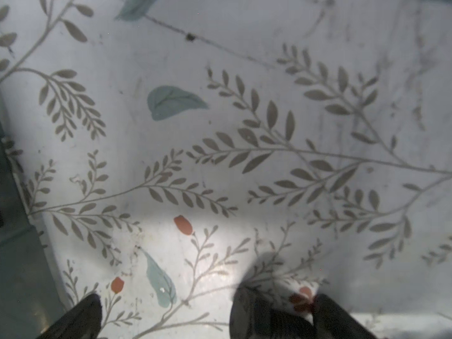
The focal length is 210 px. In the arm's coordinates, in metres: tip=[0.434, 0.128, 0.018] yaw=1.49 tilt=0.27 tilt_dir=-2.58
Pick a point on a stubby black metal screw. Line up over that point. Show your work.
Stubby black metal screw: pixel (262, 327)
Where the gripper would land: (208, 291)
Error right in the image ≈ 0.024 m
Error up in the image ≈ 0.001 m
Image right, in the arm's axes = (cos(yaw), sin(yaw)) = (cos(1.49), sin(1.49)) = (0.081, 0.997)
Image up, in the arm's axes = (-sin(yaw), cos(yaw)) = (-0.997, 0.081)
Move = error right × image right + error up × image up = 0.024 × (0.081, 0.997) + 0.001 × (-0.997, 0.081) = (0.001, 0.024) m
Goal = tip + move = (0.434, 0.128) + (0.001, 0.024) = (0.435, 0.152) m
Length of the move = √(0.001² + 0.024²) = 0.024 m
Lined up to begin with (within 0.02 m)? 0.024 ≥ 0.02, so no
